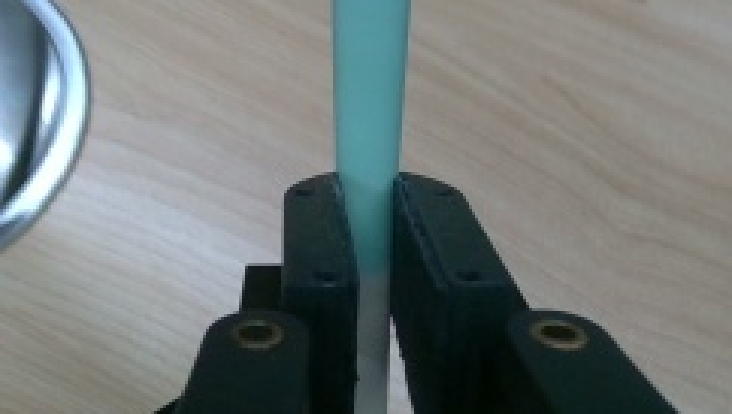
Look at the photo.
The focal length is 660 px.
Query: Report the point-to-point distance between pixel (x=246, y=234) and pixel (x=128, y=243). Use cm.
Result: 4.3 centimeters.
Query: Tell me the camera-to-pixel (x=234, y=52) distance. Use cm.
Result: 26.5 centimeters.
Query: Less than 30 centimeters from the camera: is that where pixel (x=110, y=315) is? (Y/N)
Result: Y.
